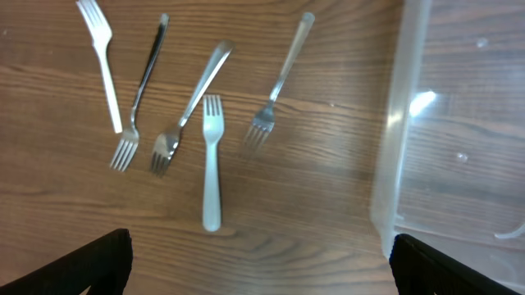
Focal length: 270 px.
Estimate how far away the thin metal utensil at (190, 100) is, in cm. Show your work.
True span ≈ 18.2 cm
Edge pixels: (152, 171), (224, 40)
Span in pixels = √((224 − 152)² + (171 − 40)²) = 149 px
Depth = focal length × true span ÷ span in pixels = 270 × 18.2 ÷ 149 = 33.0 cm
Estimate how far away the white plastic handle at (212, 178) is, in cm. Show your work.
True span ≈ 10.2 cm
Edge pixels: (212, 145), (212, 231)
Span in pixels = 231 − 145 = 86 px
Depth = focal length × true span ÷ span in pixels = 270 × 10.2 ÷ 86 = 32.0 cm
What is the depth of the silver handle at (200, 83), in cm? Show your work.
True span ≈ 9.7 cm
Edge pixels: (185, 109), (229, 40)
Span in pixels = √((229 − 185)² + (109 − 40)²) = 82 px
Depth = focal length × true span ÷ span in pixels = 270 × 9.7 ÷ 82 = 31.9 cm
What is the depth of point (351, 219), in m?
0.292
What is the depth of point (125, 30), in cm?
33.8
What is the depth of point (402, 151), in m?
0.285
